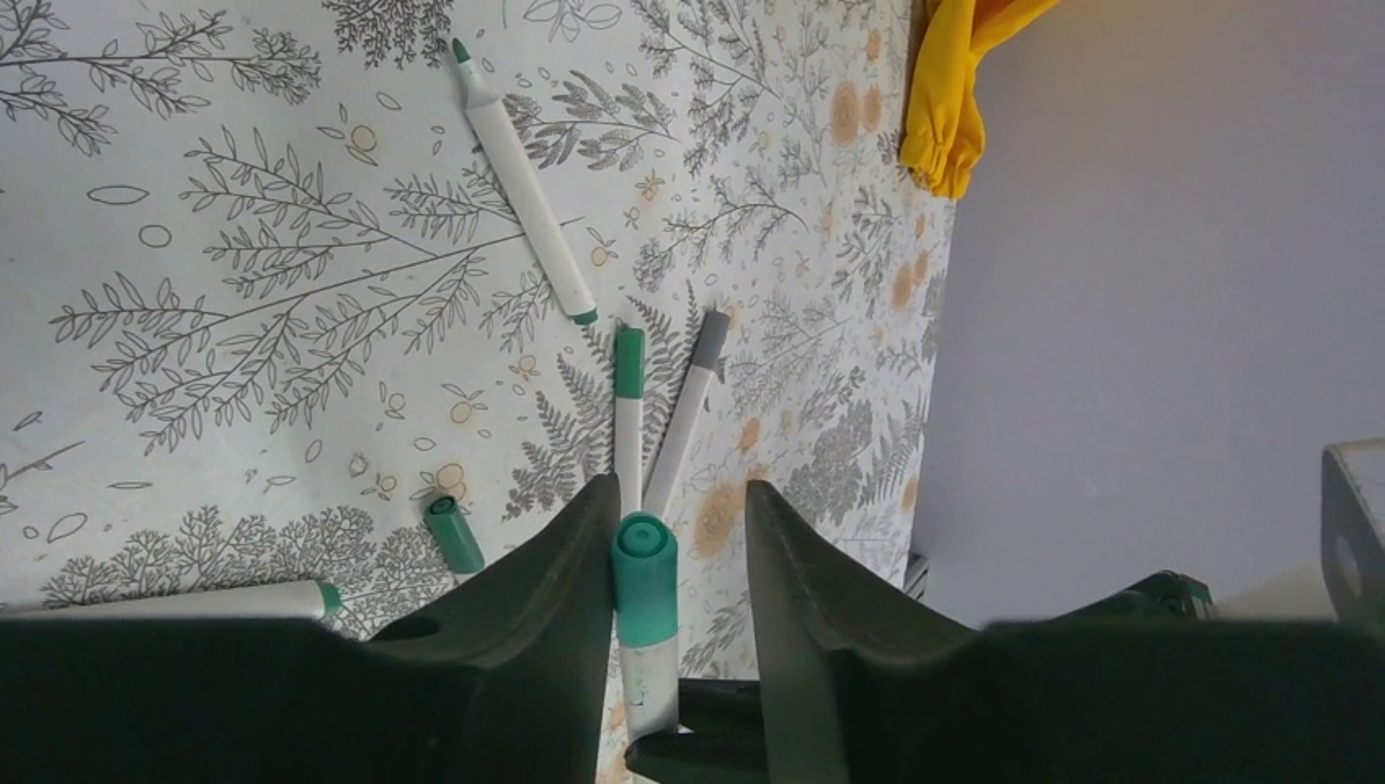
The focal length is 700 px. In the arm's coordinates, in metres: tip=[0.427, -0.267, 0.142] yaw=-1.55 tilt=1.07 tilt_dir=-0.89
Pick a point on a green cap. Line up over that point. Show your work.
Green cap: at (647, 546)
Where the gripper would land: (349, 386)
Error right in the image ≈ -0.018 m (measured in the arm's xy plane; from this camera angle, the point appears right of the landing spot)
Error up in the image ≈ -0.005 m
Image right, in the arm's axes = (cos(yaw), sin(yaw)) = (cos(-1.55), sin(-1.55)) = (0.021, -1.000)
Image up, in the arm's axes = (-sin(yaw), cos(yaw)) = (1.000, 0.021)
Move = error right * image right + error up * image up = -0.018 * (0.021, -1.000) + (-0.005) * (1.000, 0.021) = (-0.005, 0.018) m
Goal = tip + move = (0.427, -0.267) + (-0.005, 0.018) = (0.422, -0.249) m
Length of the move = sqrt((-0.005)^2 + 0.018^2) = 0.019 m
Lined up already (within 0.02 m)? 0.019 < 0.02, so yes
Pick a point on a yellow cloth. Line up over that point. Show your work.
Yellow cloth: at (935, 105)
Where the gripper would land: (349, 386)
Error right in the image ≈ 0.424 m
Error up in the image ≈ 0.115 m
Image right, in the arm's axes = (cos(yaw), sin(yaw)) = (cos(-1.55), sin(-1.55)) = (0.021, -1.000)
Image up, in the arm's axes = (-sin(yaw), cos(yaw)) = (1.000, 0.021)
Move = error right * image right + error up * image up = 0.424 * (0.021, -1.000) + 0.115 * (1.000, 0.021) = (0.124, -0.422) m
Goal = tip + move = (0.427, -0.267) + (0.124, -0.422) = (0.551, -0.689) m
Length of the move = sqrt(0.124^2 + (-0.422)^2) = 0.440 m
Lined up already (within 0.02 m)? 0.440 >= 0.02, so no
